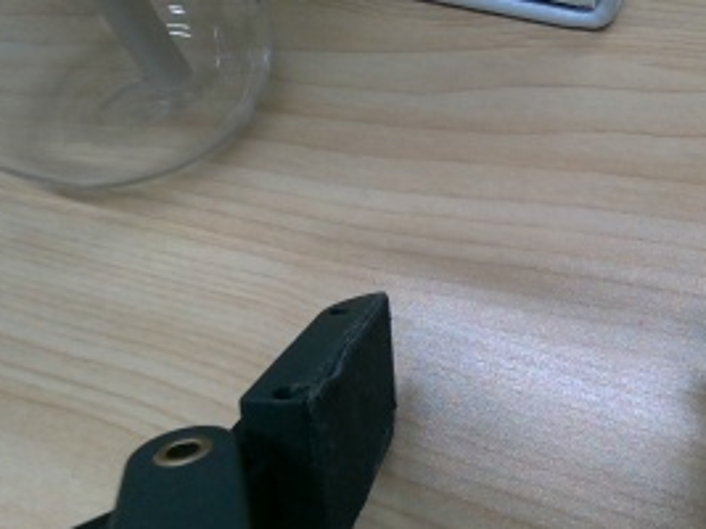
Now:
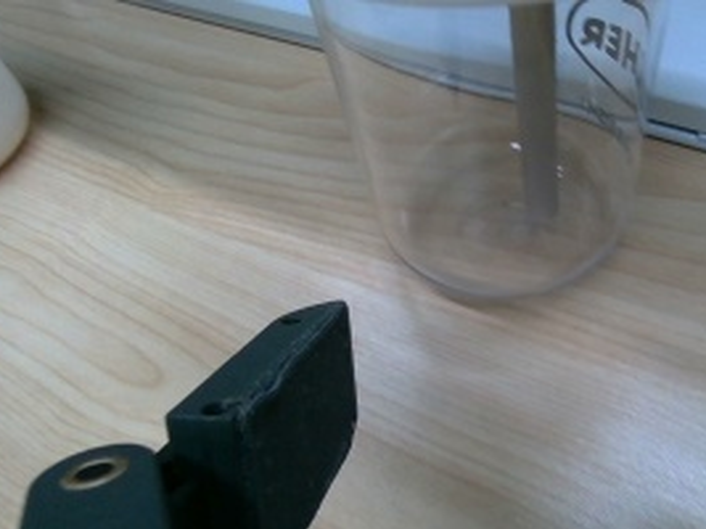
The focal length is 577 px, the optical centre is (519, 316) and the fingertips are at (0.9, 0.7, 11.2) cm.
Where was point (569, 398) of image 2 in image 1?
[190, 291]
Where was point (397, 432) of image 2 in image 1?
out of view
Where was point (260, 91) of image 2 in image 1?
out of view
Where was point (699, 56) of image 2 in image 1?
out of view
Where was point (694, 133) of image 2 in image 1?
out of view
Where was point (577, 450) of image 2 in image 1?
[190, 350]
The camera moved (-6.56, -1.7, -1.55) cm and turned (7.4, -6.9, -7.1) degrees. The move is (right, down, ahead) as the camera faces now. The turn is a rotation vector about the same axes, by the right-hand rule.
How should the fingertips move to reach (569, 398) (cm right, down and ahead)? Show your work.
In image 1: (190, 291)
Lens distortion: small
Corrected for the turn = (190, 291) rotated by (-7.4, 6.9, 7.1) degrees = (278, 331)
Shift in x = 278 - 569 = -291 px
Pixels from centre = 278 - 519 = -241 px
Depth = (focal length * move right - pixels from centre * move ahead) / shift = (577 * (-6.56) - (-241) * (-1.55)) / (-291) = (-3785.12 - 373.55) / (-291) = -4158.67 / (-291) = 14.3 cm
Right of the camera = (x - centre x) * depth / focal length = (569 - 519) * 14.3 / 577 = 1.2 cm
Down from the camera = (y - centre y) * depth / focal length = (398 - 316) * 14.3 / 577 = 2.0 cm
From the fingertips = (right, down, depth) - fingertips = (1.2, 2.0, 14.3) - (0.9, 0.7, 11.2) = (0.3, 1.3, 3.1) cm
Is that point where the fingertips would close? no
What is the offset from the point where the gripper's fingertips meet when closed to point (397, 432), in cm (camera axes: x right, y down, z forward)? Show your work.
In image 1: out of view, so can't triangulate
Depth by eye ≈ 13.7 cm
Right of the camera = (x - centre x) * depth / focal length = (397 - 519) * 13.7 / 577 = -2.9 cm
Down from the camera = (y - centre y) * depth / focal length = (432 - 316) * 13.7 / 577 = 2.8 cm
From the fingertips = (right, down, depth) - fingertips = (-2.9, 2.8, 13.7) - (0.9, 0.7, 11.2) = (-3.8, 2.1, 2.5) cm
Is that point where the fingertips would close? no
